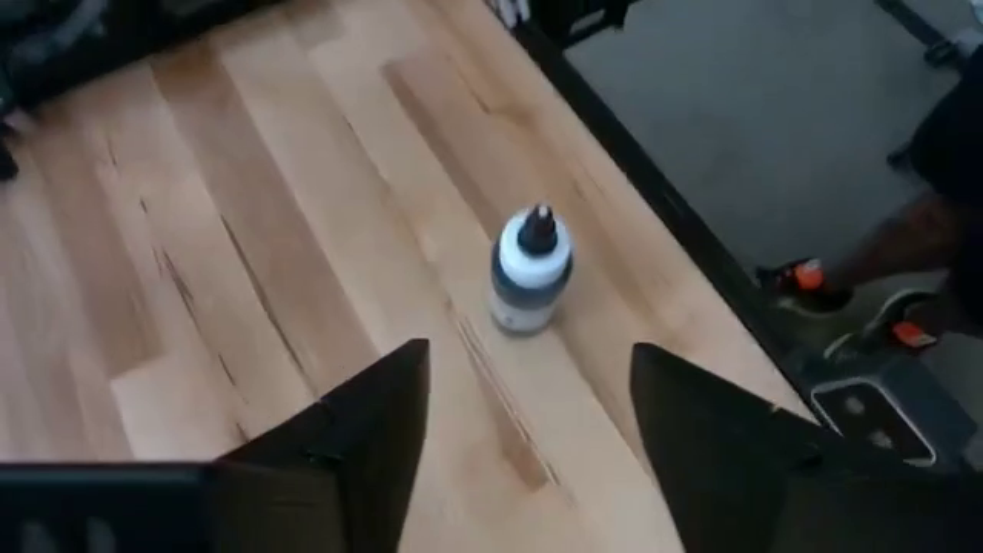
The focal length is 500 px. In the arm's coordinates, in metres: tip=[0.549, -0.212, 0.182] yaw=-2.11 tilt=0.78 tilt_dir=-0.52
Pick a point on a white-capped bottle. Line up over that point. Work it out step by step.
White-capped bottle: pixel (535, 277)
Spot straight below the gripper: (525, 449)
Offset right in the image ≈ 0.004 m
Offset up in the image ≈ 0.054 m
Image right, in the arm's axes = (cos(yaw), sin(yaw)) = (cos(-2.11), sin(-2.11)) = (-0.513, -0.858)
Image up, in the arm's axes = (-sin(yaw), cos(yaw)) = (0.858, -0.513)
Move = offset right × image right + offset up × image up = 0.004 × (-0.513, -0.858) + 0.054 × (0.858, -0.513) = (0.044, -0.031) m
Target = tip + move = (0.549, -0.212) + (0.044, -0.031) = (0.593, -0.243) m
Length of the move = √(0.044² + (-0.031)²) = 0.054 m
Lined up already (within 0.02 m)? 0.054 ≥ 0.02, so no
